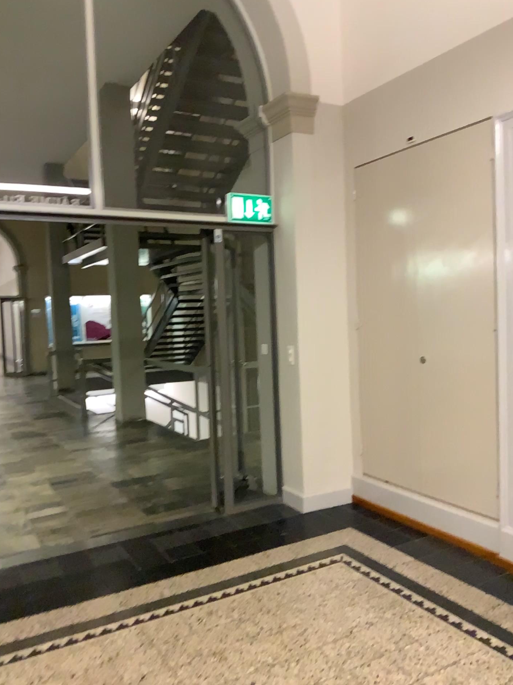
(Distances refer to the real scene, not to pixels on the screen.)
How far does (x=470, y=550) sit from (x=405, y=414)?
0.93 metres

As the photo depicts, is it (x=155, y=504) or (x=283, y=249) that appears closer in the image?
(x=283, y=249)

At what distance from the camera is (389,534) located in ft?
12.5

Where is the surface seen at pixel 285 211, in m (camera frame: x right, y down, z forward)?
(0.21, -0.96, 4.20)

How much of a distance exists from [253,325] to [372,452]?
1.36 metres

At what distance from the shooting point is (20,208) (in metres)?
3.60

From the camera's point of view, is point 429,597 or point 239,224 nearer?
point 429,597

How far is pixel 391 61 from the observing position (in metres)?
3.83

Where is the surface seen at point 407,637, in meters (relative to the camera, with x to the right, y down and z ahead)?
(0.68, 1.32, 2.61)

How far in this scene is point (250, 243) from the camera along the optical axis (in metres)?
4.67

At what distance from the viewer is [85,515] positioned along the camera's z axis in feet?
14.2

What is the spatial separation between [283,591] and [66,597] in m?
1.16

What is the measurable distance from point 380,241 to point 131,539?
265 cm

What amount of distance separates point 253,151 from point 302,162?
607 millimetres

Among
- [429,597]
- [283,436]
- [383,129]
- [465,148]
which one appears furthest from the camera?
[283,436]

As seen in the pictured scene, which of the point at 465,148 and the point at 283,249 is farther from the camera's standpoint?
the point at 283,249

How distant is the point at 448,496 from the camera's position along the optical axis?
3.61 meters

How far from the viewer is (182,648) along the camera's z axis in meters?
2.57

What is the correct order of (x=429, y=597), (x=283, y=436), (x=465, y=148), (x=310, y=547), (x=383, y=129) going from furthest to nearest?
(x=283, y=436)
(x=383, y=129)
(x=310, y=547)
(x=465, y=148)
(x=429, y=597)

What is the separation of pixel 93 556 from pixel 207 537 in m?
0.74

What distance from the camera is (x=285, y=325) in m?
4.26

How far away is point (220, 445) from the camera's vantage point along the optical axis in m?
4.32

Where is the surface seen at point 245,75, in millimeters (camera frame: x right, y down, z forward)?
(-90, -2112, 4541)
